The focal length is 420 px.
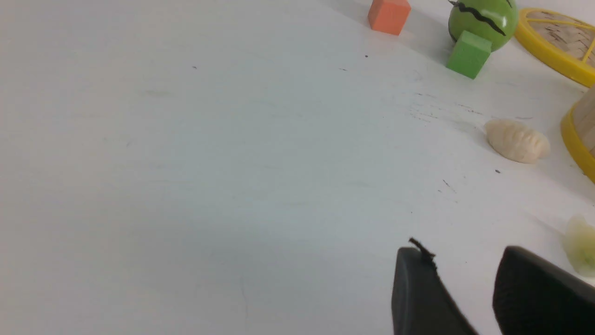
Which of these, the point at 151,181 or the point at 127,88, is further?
the point at 127,88

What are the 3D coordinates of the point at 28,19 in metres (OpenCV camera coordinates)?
(-0.213, -0.120, 0.329)

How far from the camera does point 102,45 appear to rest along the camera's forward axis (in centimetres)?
33.0

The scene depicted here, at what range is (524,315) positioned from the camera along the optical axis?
0.328 ft

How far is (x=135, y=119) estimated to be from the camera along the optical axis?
0.922 ft

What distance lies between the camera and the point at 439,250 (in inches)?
10.57

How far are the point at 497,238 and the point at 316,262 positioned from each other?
0.14 meters

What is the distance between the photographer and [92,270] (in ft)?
0.66

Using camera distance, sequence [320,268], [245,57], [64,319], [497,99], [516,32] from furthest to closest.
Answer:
[516,32] → [497,99] → [245,57] → [320,268] → [64,319]

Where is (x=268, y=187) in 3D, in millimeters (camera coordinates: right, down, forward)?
(-20, 9, 269)

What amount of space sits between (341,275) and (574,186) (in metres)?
0.25

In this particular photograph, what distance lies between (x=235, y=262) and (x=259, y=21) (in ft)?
0.94

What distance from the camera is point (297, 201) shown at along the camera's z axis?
267 mm

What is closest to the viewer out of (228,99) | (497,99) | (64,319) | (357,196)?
(64,319)

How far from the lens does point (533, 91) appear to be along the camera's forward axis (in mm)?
480

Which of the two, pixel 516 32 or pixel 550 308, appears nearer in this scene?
pixel 550 308

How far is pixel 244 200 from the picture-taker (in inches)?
10.05

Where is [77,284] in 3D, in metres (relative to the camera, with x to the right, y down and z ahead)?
(-0.102, 0.052, 0.195)

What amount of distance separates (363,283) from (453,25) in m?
0.37

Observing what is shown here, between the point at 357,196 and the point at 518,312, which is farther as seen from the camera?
the point at 357,196

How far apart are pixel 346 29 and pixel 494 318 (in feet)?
1.34

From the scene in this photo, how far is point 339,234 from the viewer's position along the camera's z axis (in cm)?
25.6

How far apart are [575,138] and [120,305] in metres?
0.40
